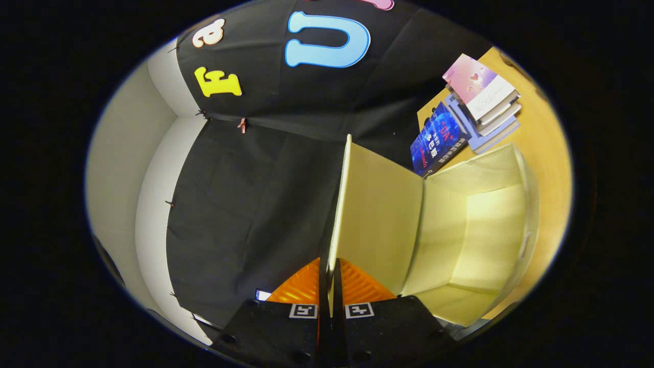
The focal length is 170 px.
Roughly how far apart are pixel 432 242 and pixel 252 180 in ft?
2.967

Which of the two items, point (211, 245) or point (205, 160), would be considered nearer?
point (211, 245)

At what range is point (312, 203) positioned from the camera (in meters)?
0.861

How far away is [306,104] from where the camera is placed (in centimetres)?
75.7

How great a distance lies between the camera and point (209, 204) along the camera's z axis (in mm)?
813

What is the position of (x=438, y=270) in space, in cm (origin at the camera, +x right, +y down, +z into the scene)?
(21.0, 18.0, 24.5)

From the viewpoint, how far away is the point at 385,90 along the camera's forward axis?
0.569 m

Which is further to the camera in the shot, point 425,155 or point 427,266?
point 425,155

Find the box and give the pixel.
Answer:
(485, 240)

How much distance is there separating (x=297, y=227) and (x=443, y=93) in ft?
3.177

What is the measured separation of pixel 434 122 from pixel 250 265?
1.091 metres

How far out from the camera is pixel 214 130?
96.8cm

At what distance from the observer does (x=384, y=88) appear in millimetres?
557

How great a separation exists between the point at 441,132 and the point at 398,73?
0.335 metres

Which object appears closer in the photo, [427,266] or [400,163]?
[427,266]

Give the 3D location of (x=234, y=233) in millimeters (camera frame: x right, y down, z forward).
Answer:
(-533, 270, 786)

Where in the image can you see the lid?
[378, 214]

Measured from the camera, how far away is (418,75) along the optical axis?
1.402 feet

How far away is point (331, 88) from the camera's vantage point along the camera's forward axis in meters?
0.617
